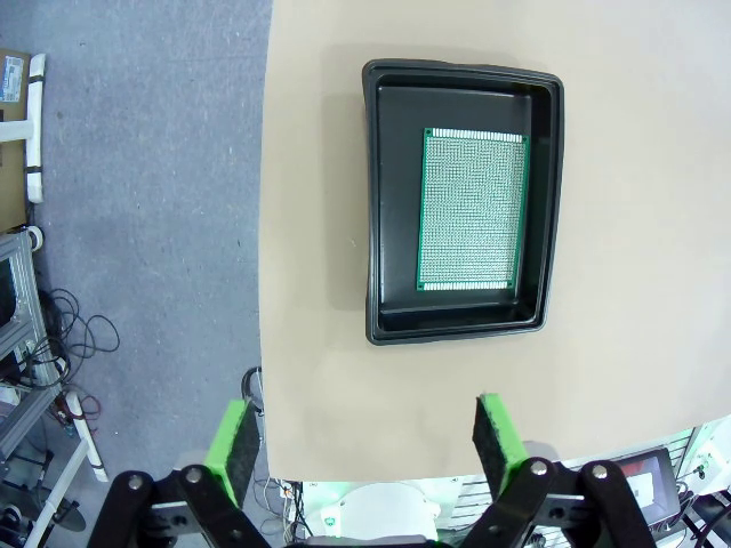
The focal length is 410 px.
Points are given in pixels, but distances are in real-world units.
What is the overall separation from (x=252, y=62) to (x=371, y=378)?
994mm

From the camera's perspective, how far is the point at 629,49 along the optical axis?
255 mm

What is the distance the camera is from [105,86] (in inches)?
37.37

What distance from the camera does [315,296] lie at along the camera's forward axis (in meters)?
0.304

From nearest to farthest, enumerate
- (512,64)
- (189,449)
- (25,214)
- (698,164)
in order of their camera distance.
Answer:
(512,64) → (698,164) → (25,214) → (189,449)

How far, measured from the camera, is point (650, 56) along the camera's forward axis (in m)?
0.257

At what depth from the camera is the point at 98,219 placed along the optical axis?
1.092 metres

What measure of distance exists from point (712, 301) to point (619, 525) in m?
0.446

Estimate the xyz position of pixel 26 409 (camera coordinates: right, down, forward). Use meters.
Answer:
(-1.113, 0.428, 0.965)

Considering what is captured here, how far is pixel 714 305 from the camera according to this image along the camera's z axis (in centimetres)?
35.5

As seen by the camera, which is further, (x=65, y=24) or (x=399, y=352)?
(x=65, y=24)

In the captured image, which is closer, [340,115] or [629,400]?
[340,115]

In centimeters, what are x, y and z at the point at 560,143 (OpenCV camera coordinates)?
(13.4, -9.4, 25.1)

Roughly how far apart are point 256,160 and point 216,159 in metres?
0.117

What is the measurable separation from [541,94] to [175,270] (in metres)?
1.177

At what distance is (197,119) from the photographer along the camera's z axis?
1.029 meters

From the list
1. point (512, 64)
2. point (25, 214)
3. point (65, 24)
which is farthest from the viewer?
point (25, 214)

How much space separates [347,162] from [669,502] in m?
0.850

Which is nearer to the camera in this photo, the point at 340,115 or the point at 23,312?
the point at 340,115

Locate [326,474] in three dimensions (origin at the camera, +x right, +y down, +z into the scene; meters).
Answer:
(-0.039, 0.190, 0.369)

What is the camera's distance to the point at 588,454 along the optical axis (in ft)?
1.326

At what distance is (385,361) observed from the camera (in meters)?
0.329

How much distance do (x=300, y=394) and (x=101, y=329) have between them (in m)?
1.246
